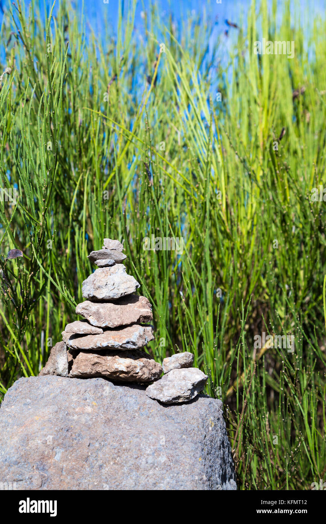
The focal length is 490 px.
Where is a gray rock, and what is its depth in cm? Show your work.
Location: (116, 366)
Opposite edges: (72, 364), (161, 368)
Size in the image = sqrt((161 - 72)^2 + (368 - 364)^2) = 89 px
Actual size ≈ 13.2 cm
Distance = focal length * actual size / size in the image = 490 * 13.2 / 89 = 72.7 cm
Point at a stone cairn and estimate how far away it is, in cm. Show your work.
Location: (120, 336)
Opposite edges: (83, 282), (170, 402)
Size in the image = sqrt((170 - 83)^2 + (402 - 282)^2) = 148 px
Actual size ≈ 22.4 cm
Distance = focal length * actual size / size in the image = 490 * 22.4 / 148 = 74.2 cm
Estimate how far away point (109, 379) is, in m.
0.736
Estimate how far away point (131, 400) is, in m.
0.710
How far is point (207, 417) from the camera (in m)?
0.712
